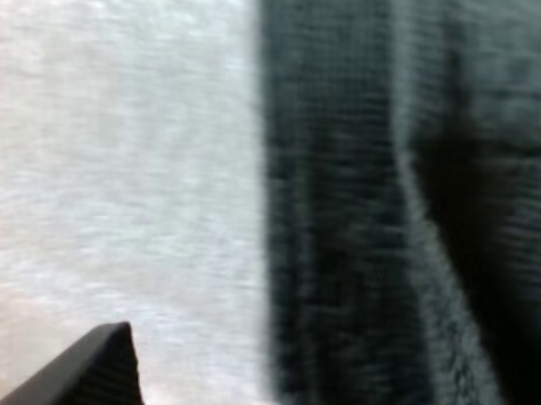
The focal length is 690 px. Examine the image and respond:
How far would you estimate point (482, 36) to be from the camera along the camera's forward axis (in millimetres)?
127

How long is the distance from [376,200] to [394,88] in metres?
0.022

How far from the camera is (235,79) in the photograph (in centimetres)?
16.8

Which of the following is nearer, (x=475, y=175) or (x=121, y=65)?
(x=475, y=175)

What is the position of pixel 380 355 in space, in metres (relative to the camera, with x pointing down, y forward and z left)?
(0.031, 0.138, -0.022)

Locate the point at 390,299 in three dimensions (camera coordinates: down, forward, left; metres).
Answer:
(0.019, 0.134, -0.023)

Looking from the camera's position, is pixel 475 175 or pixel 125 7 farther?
pixel 125 7

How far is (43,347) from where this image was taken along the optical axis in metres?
0.259

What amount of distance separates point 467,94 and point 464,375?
53 millimetres

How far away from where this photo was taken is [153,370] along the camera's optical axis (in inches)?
8.78

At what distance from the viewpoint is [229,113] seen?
17.2 centimetres

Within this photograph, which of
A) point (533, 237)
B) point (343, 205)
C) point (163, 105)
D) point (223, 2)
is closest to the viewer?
point (533, 237)

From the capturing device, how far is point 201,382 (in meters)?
0.210

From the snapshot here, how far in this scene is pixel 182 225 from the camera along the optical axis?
7.68 inches

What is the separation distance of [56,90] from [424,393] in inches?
5.49

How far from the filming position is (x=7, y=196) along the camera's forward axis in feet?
0.800

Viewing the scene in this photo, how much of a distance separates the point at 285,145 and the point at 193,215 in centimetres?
5.3

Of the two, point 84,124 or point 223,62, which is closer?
point 223,62

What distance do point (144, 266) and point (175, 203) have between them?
0.028m

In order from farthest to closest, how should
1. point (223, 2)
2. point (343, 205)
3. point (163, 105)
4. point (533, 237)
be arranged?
point (163, 105) > point (223, 2) > point (343, 205) > point (533, 237)

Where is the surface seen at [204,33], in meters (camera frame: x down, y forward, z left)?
(-0.041, 0.170, 0.016)

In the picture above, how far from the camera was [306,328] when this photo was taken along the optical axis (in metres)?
0.147
